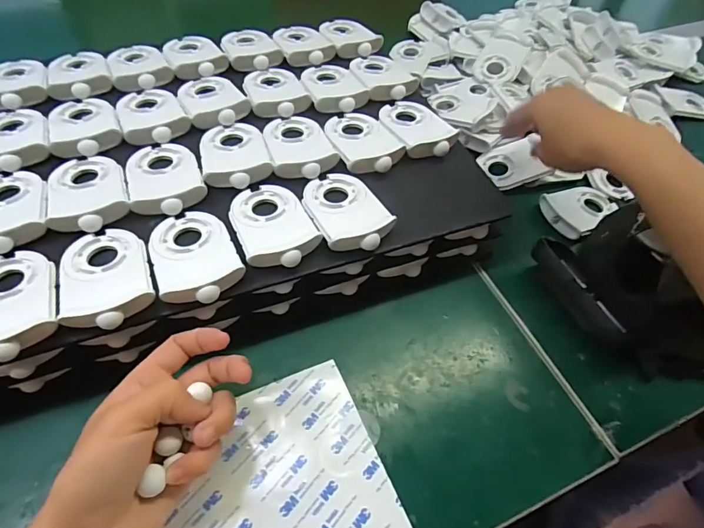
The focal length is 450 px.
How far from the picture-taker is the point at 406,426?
1.083ft

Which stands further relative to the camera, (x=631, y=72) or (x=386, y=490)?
(x=631, y=72)

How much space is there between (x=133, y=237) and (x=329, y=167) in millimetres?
170

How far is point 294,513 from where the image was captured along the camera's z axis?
11.46 inches

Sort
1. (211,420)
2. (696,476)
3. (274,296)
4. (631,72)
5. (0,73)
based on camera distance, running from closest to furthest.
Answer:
1. (211,420)
2. (274,296)
3. (0,73)
4. (631,72)
5. (696,476)

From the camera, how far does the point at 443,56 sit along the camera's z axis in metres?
0.623

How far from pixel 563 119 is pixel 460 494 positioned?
29.2 cm

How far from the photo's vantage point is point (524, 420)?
1.113ft

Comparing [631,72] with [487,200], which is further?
[631,72]

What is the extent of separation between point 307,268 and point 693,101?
631mm

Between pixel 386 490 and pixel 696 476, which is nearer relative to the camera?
pixel 386 490

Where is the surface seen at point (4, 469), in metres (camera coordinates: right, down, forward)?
(-0.230, 0.136, 0.296)

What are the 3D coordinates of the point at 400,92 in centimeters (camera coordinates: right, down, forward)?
(5.1, -18.1, 46.8)

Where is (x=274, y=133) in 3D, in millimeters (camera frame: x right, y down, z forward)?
(-73, -124, 421)

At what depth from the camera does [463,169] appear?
41.7cm

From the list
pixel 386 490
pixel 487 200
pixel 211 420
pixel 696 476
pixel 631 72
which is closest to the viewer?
pixel 211 420

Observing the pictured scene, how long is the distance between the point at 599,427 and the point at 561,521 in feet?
2.269

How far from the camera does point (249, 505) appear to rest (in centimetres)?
29.4

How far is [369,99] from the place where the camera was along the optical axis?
46.9 cm

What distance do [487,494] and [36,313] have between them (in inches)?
12.87

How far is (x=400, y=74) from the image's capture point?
488mm

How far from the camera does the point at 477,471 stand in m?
0.314
